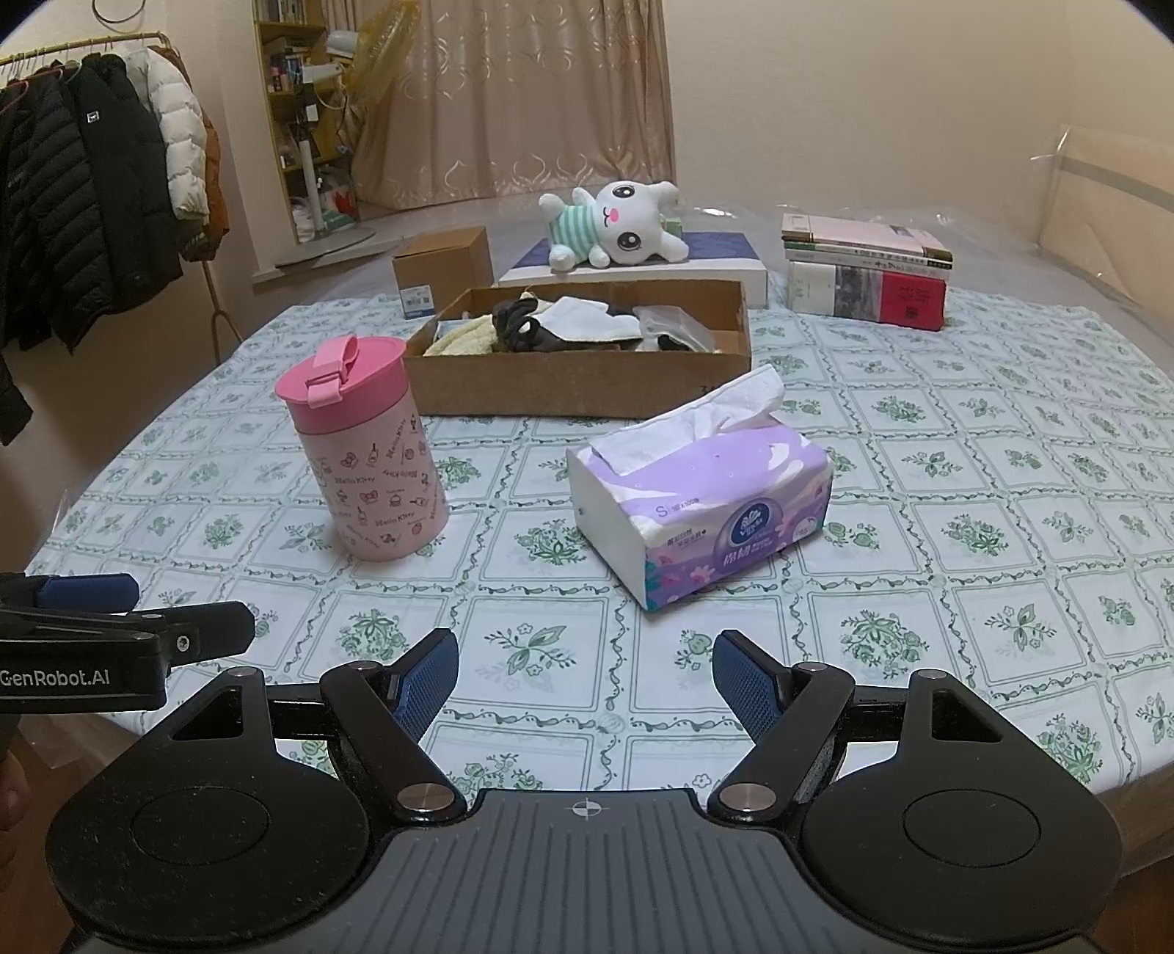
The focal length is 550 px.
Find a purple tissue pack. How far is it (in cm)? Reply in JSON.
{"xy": [705, 507], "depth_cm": 27.8}
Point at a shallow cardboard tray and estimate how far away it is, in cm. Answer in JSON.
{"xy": [580, 382], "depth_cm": 46.0}
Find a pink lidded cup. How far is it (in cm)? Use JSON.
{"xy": [360, 456], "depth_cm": 32.2}
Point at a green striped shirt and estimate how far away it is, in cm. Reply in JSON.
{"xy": [574, 227], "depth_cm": 65.4}
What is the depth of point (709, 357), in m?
0.422
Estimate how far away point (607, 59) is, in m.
1.578
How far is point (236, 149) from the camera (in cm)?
129.2
